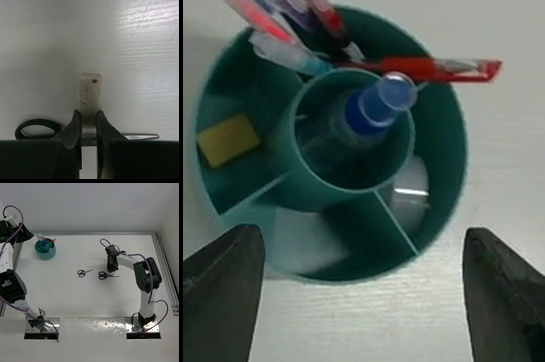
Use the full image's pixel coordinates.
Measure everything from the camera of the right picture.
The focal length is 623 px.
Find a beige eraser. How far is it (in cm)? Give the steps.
Location: (228, 139)
Edges: (218, 122), (236, 157)
Apparent size = √((236 - 218)² + (157 - 122)²) = 39 px
Real size ≈ 2.3 cm
Distance from the camera = focal length × real size / apparent size = 623 × 2.3 / 39 = 36.7 cm
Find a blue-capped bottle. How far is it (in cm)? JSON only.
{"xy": [380, 100], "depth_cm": 27.4}
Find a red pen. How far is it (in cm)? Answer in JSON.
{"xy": [431, 69], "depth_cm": 33.9}
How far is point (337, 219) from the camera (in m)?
0.383
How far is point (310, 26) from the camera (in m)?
0.329
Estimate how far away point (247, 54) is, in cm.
35.0
